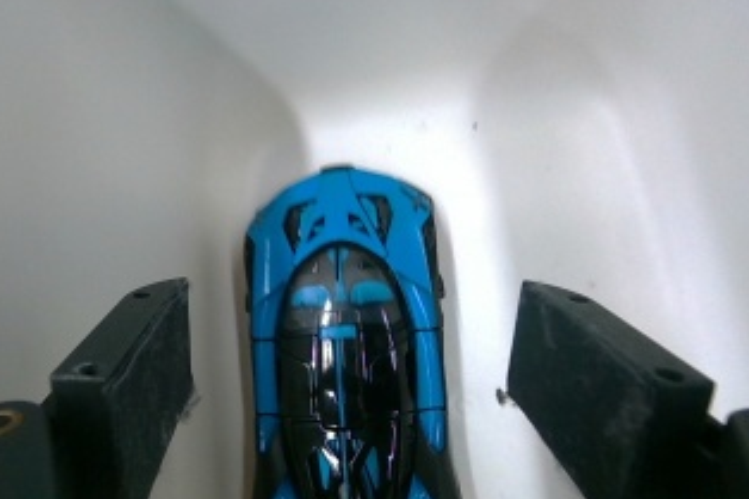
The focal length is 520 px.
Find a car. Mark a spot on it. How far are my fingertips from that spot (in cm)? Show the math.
Where the fingertips would meet: pixel (341, 304), depth ≈ 11.2 cm
Car: pixel (354, 493), depth ≈ 15.5 cm
Forward = object depth − fingertip depth = 15.5 − 11.2 = 4.3 cm
Right of the fingertips ≈ 0.7 cm
Down from the fingertips ≈ 5.9 cm
Distance = √(forward² + right² + down²) = √(4.3² + 0.7² + 5.9²) = 7.3 cm
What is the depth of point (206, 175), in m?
0.217
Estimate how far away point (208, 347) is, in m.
0.206
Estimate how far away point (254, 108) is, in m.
0.222
